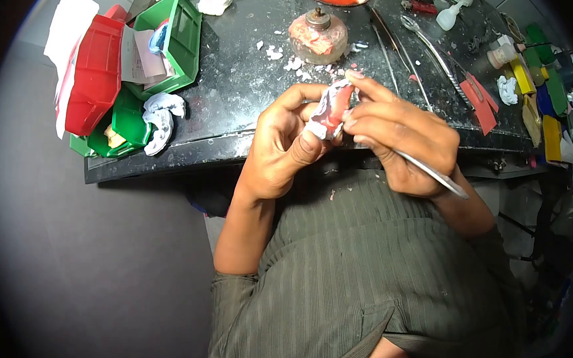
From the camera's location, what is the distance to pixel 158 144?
0.262 m

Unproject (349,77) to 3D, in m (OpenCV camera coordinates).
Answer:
(0.054, -0.090, 0.156)

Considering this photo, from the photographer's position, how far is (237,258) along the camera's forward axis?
0.308 metres

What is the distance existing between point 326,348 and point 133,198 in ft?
2.306

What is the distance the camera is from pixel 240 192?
232 mm

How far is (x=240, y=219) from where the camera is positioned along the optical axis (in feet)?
0.855

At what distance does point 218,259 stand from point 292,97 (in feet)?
0.947

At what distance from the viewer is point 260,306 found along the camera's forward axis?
0.204 meters

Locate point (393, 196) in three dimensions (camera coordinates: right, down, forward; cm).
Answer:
(14.6, 2.3, 25.1)

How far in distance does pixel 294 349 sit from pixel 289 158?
193 mm

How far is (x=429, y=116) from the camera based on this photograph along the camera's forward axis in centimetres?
13.1

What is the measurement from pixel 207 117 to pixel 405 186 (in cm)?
26.7

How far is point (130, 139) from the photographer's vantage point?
0.776 feet

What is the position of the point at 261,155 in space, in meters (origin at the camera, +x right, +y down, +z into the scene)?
(-0.024, -0.022, 0.190)

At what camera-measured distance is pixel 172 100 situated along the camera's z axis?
0.253 metres

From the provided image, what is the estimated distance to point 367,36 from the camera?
0.234 metres

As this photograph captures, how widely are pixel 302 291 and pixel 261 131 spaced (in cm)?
17.6

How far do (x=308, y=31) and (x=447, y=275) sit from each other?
1.046 ft
